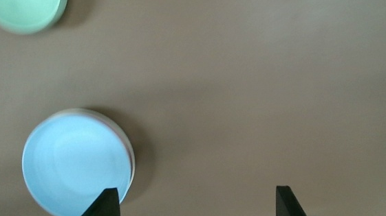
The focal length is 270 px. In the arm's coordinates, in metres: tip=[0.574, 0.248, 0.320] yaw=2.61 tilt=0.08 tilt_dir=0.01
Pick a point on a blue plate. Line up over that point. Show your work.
Blue plate: pixel (75, 163)
Where the gripper would land: (220, 100)
Offset right in the picture ≈ -0.265 m
Offset up in the picture ≈ -0.109 m
Picture right, in the arm's axes = (cos(yaw), sin(yaw)) = (cos(2.61), sin(2.61)) = (-0.862, 0.507)
Picture up, in the arm's axes = (-sin(yaw), cos(yaw)) = (-0.507, -0.862)
Move = offset right · picture right + offset up · picture up = -0.265 · (-0.862, 0.507) + (-0.109) · (-0.507, -0.862) = (0.284, -0.040) m
New position = tip + move = (0.574, 0.248) + (0.284, -0.040) = (0.858, 0.208) m
Distance to move = √(0.284² + (-0.040)²) = 0.287 m
Lined up before the move (within 0.02 m)? 0.287 ≥ 0.02, so no
